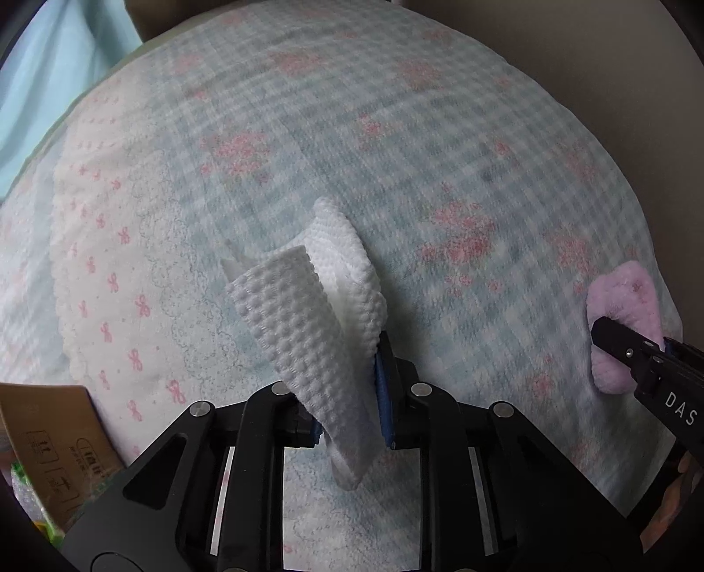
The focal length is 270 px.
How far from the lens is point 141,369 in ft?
0.417

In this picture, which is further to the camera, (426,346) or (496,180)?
(496,180)

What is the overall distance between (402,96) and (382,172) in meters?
0.092

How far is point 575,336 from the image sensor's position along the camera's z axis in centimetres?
13.0

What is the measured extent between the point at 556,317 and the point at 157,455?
205 millimetres

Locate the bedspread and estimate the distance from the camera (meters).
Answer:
(396, 154), 0.170 meters

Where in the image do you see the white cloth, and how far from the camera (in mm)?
(308, 326), 83 mm

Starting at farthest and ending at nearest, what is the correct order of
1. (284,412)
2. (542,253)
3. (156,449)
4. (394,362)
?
(542,253), (394,362), (284,412), (156,449)

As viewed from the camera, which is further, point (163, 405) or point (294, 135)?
point (294, 135)

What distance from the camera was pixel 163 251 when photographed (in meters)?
0.148

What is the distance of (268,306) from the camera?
7.7cm

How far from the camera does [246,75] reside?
20.8cm

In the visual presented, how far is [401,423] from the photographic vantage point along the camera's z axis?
0.238ft

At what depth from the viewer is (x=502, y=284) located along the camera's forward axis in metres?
0.142

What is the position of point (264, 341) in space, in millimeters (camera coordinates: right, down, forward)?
(-26, 20, 75)

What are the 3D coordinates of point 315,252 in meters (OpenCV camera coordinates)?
(-0.018, -0.010, 0.134)

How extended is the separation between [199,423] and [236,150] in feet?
0.589

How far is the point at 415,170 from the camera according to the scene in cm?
16.6

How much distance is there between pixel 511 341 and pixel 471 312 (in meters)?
0.031
